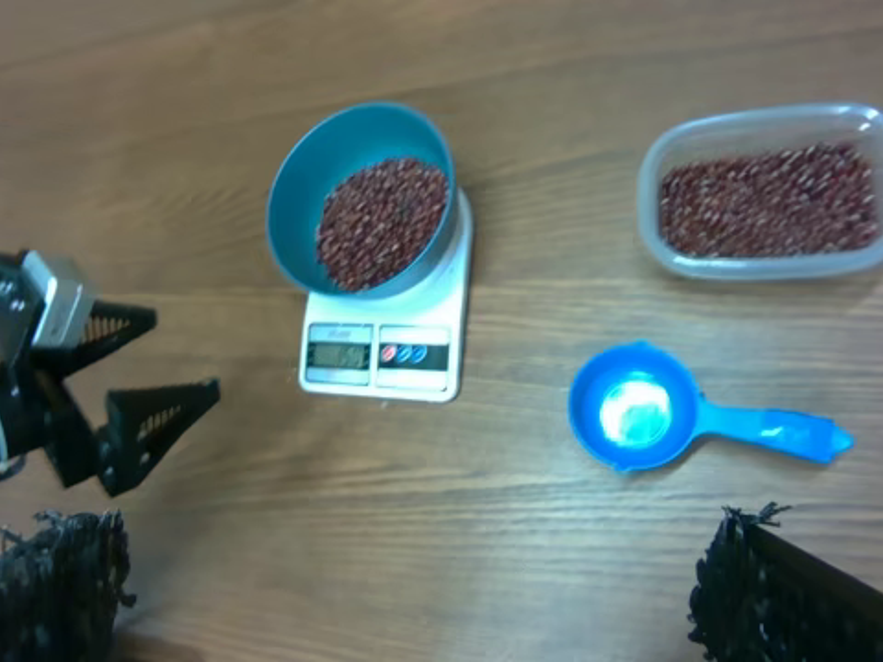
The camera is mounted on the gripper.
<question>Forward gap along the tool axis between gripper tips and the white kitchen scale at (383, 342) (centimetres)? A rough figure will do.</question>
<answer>40 centimetres from the fingertips.</answer>
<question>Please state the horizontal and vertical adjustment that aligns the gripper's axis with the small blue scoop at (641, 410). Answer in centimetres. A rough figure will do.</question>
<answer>Move 16 centimetres right and 17 centimetres down.</answer>
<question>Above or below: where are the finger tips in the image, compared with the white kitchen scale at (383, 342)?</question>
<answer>The finger tips appear below the white kitchen scale at (383, 342) in the image.</answer>
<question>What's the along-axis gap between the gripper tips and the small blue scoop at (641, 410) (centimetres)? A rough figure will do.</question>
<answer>The small blue scoop at (641, 410): 30 centimetres.</answer>
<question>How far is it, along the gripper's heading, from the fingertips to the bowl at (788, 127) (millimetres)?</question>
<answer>Still 360 millimetres.</answer>
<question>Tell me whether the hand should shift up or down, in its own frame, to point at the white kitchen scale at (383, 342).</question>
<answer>You'd move down.</answer>
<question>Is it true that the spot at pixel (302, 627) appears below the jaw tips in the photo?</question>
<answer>Yes.</answer>
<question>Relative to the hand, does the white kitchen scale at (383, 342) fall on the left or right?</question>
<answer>Left, as far as I can tell.</answer>
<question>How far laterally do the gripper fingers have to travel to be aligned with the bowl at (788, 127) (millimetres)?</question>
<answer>That's 251 millimetres right.</answer>
